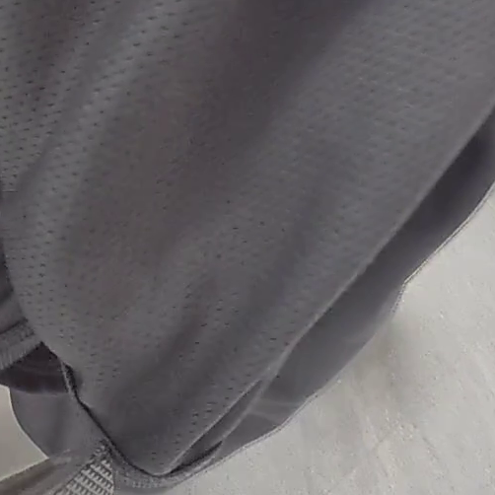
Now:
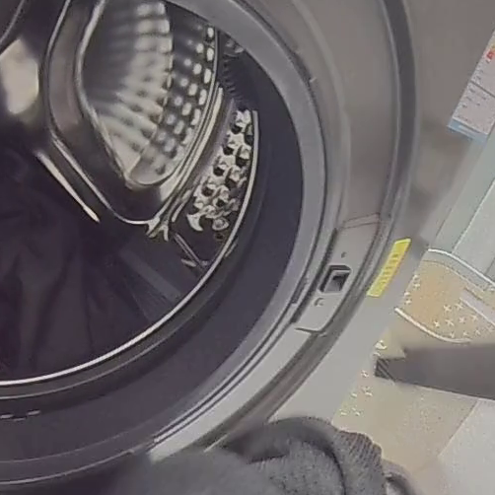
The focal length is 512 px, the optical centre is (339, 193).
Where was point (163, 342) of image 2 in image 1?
hidden
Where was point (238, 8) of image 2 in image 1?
out of view
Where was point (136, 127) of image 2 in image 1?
out of view
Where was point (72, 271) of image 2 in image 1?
hidden
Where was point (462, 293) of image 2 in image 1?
hidden
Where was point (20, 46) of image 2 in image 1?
out of view
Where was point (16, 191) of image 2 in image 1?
out of view
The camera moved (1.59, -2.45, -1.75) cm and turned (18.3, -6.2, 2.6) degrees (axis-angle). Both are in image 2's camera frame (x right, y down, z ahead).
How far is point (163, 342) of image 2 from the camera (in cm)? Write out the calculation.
Same point in image 1: hidden, so can't triangulate
Estimated depth ≈ 37.3 cm
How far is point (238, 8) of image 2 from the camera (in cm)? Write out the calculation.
Same point in image 1: out of view, so can't triangulate
Estimated depth ≈ 22.0 cm
